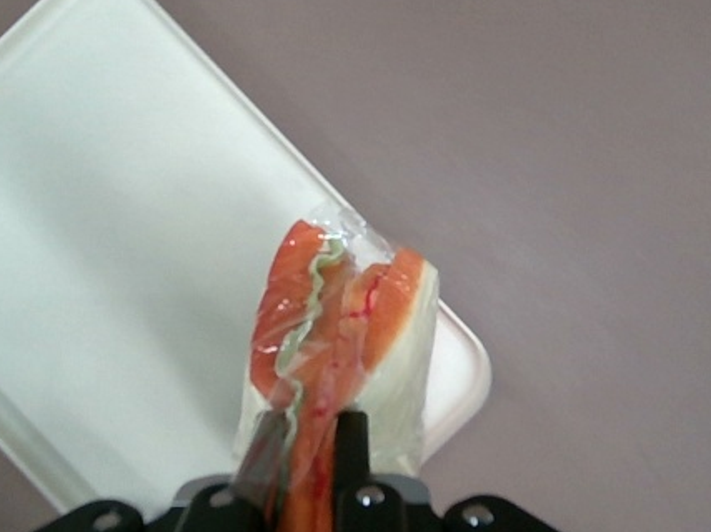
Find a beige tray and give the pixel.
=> 67,255
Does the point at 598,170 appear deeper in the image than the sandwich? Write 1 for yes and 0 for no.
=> 1
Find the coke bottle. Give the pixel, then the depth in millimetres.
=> No coke bottle in view, so I can't say.
